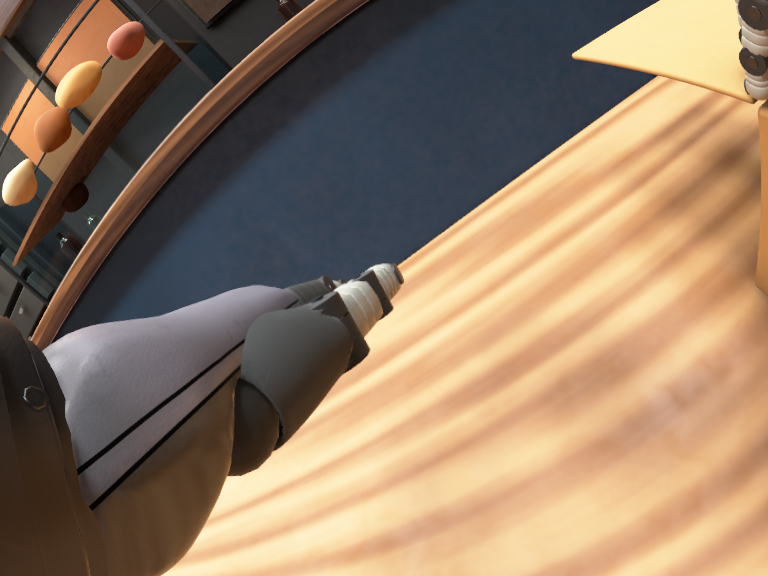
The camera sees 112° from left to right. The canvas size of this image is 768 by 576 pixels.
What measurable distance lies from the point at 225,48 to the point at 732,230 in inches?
110.20

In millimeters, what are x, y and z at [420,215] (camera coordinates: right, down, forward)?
(149, -296, 1580)

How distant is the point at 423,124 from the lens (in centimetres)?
136.6

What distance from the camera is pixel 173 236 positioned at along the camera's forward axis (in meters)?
1.410

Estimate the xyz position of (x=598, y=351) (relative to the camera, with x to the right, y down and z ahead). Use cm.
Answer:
(15.3, 4.5, 24.9)

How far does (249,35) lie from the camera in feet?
6.966

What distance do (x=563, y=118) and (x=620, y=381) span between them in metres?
1.557

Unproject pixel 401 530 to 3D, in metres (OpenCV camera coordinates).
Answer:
(0.013, 0.179, 0.252)

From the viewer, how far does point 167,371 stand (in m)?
0.056

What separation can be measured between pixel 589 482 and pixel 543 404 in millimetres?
68

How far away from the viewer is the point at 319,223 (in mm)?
1515

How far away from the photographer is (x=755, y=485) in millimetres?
126

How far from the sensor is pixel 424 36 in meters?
1.177

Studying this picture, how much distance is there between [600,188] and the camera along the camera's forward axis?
33.9 cm

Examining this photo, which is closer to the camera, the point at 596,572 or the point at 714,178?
the point at 596,572

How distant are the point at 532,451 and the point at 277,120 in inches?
52.13

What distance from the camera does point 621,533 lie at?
0.164 meters

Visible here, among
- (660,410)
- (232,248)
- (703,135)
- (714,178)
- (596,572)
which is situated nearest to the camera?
(596,572)

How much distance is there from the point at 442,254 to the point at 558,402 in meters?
0.227

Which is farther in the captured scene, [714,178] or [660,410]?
[714,178]

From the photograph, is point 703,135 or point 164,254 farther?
point 164,254

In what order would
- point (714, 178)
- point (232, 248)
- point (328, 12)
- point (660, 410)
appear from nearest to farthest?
point (660, 410) → point (714, 178) → point (328, 12) → point (232, 248)

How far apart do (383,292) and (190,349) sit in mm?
89
